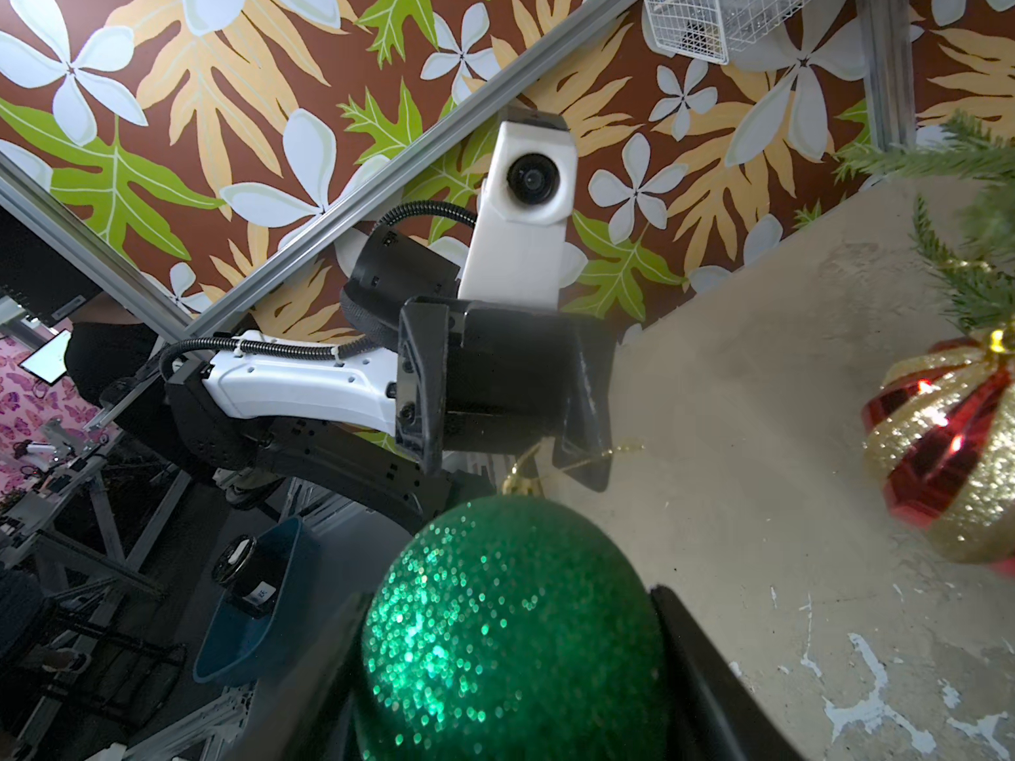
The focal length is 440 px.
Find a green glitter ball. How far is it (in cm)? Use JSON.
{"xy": [513, 644], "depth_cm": 6.5}
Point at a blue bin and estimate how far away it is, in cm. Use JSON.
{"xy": [229, 669], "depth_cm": 65.2}
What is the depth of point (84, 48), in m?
0.48
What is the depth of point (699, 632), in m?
0.07
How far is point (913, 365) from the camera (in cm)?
15.1
